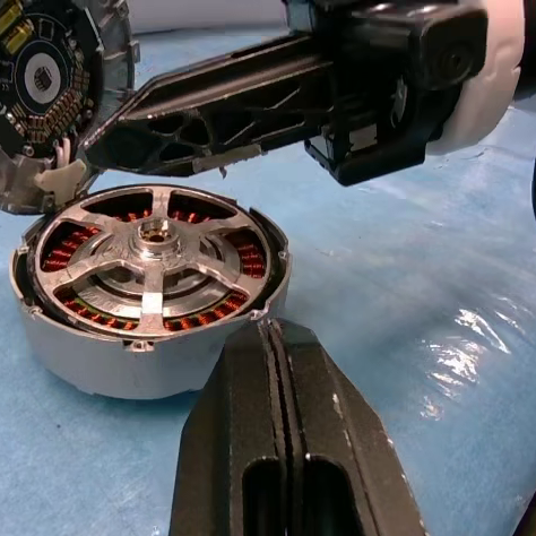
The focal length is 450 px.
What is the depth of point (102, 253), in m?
0.151
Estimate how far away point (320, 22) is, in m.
0.121
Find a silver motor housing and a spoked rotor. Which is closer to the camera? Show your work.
Silver motor housing: at (129, 356), depth: about 13.1 cm
Spoked rotor: at (152, 254), depth: about 15.1 cm
Depths: 13.1 < 15.1
Closer: silver motor housing
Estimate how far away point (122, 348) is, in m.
0.129
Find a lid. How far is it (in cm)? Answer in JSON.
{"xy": [16, 95], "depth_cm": 13.8}
